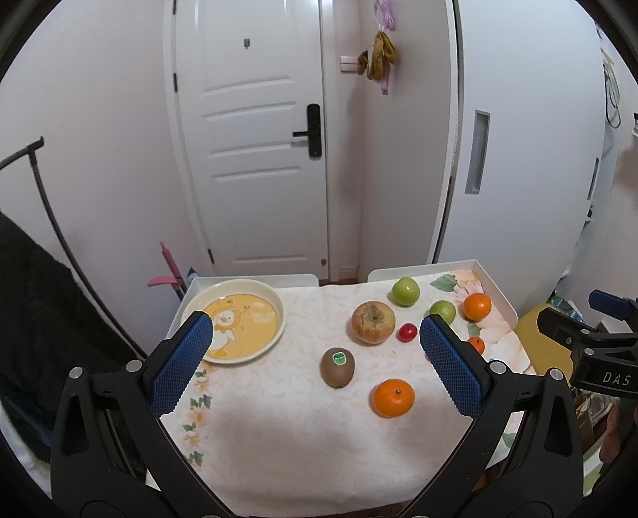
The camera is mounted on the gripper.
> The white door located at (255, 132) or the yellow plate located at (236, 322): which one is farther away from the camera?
the white door
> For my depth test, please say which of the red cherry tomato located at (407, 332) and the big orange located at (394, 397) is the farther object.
the red cherry tomato
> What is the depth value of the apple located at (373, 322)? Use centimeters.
about 35.6cm
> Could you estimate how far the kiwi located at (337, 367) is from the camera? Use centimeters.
about 31.3cm
